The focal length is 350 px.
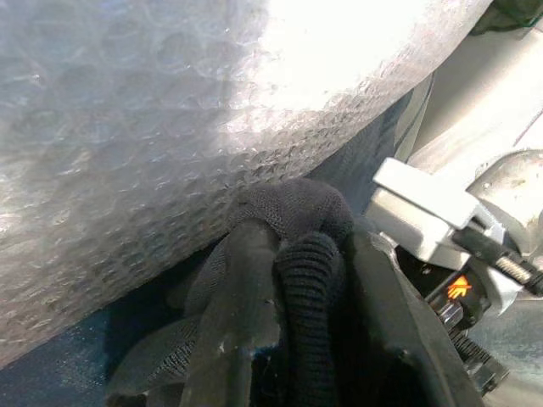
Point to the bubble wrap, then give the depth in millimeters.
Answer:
(170, 127), 77 millimeters

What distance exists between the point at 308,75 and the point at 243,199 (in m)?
0.040

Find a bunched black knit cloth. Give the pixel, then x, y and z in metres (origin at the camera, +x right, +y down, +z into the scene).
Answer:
[292,212], at (0.005, 0.002, 0.088)

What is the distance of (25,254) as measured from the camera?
0.258 ft

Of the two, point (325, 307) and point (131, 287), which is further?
point (131, 287)

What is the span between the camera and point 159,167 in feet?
0.276

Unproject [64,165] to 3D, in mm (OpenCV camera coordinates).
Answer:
(-41, -8, 67)

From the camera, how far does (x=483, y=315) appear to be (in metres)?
0.154

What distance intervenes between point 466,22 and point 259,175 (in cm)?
13.7

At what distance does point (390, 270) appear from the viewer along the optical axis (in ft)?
0.227

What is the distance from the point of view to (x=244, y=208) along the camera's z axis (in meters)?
0.095

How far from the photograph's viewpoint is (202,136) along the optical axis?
8.6 centimetres

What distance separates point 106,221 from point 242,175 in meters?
0.046

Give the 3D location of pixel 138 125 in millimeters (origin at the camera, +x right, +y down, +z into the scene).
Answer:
(-28, -16, 71)

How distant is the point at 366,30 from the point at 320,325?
0.084 meters

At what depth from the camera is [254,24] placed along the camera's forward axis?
7.1 centimetres

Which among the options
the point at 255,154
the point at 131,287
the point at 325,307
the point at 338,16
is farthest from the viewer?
the point at 131,287

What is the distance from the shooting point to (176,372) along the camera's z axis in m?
0.086

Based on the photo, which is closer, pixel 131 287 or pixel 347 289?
pixel 347 289
